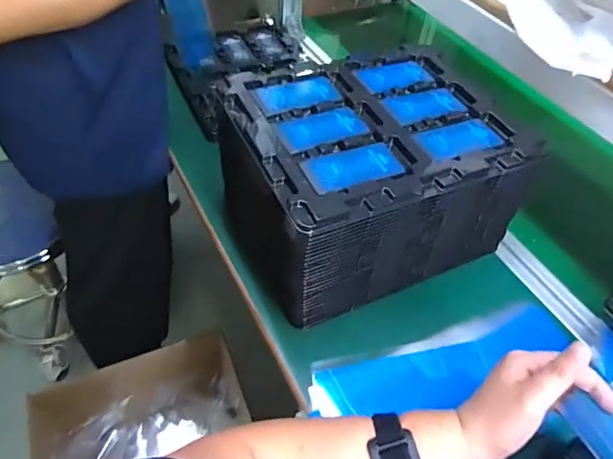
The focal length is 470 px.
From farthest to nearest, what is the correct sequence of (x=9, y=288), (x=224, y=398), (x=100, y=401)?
1. (x=9, y=288)
2. (x=224, y=398)
3. (x=100, y=401)

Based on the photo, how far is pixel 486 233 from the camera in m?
0.543

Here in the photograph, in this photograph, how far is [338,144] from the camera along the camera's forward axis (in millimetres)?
445

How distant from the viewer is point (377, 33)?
3.690 feet

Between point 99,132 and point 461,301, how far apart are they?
0.486 metres

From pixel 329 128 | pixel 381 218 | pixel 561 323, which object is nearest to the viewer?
pixel 381 218

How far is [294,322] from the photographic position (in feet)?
1.618

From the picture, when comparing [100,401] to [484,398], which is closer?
[484,398]

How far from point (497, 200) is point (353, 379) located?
0.792ft

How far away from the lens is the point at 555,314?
526mm

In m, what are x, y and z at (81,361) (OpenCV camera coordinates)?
(-0.553, 0.324, 1.162)

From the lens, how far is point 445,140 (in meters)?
0.460

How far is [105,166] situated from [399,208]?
1.404ft

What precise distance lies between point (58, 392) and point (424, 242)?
683 millimetres

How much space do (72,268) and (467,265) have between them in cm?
62.2

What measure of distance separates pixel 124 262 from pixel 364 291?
441mm

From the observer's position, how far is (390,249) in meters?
0.461

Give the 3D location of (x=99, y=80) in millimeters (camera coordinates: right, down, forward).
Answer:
(-238, -172, 544)

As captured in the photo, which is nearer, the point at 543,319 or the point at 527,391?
the point at 527,391

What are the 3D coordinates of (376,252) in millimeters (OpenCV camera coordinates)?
(67, 22, 452)

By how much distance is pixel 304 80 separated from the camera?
509mm

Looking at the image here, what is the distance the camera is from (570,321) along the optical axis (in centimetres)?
51.7

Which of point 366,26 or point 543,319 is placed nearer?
point 543,319
